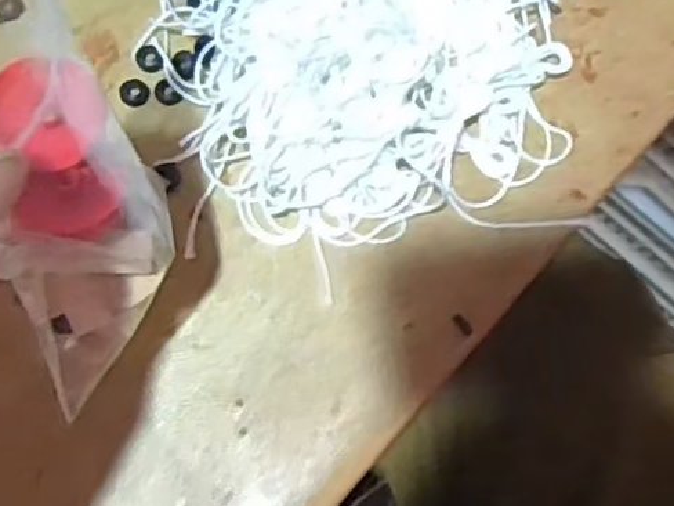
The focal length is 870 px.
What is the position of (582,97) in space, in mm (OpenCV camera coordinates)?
(85, -55, 302)

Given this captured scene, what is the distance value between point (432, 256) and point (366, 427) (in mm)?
59

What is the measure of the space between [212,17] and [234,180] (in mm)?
56

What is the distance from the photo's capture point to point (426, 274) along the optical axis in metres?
0.290

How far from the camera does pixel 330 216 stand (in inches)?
11.47

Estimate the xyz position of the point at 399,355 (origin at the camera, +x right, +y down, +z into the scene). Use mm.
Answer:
(20, 32, 285)

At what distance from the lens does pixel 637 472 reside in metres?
0.408

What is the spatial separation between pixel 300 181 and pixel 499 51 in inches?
3.29

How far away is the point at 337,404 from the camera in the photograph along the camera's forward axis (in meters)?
0.280

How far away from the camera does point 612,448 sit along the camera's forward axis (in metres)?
0.411

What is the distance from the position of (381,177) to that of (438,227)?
26 mm

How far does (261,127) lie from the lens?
0.280 metres

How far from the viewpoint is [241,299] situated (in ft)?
0.947

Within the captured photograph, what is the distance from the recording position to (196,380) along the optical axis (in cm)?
28.2

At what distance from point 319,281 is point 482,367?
15.5 centimetres

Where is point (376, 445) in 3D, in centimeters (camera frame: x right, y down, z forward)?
(1.2, 5.9, 28.2)

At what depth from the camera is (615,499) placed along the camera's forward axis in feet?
1.340

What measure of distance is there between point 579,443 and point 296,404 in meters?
0.184
